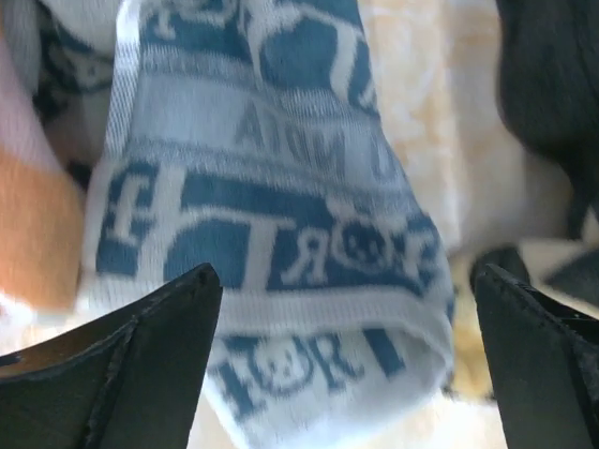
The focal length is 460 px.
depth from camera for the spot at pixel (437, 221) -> 195 mm.
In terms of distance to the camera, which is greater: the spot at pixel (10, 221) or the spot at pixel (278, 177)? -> The spot at pixel (278, 177).
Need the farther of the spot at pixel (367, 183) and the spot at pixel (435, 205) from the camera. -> The spot at pixel (435, 205).
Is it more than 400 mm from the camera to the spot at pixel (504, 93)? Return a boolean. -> False
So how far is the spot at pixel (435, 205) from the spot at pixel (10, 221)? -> 153 mm.
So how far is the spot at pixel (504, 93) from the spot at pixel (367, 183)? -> 82 mm.
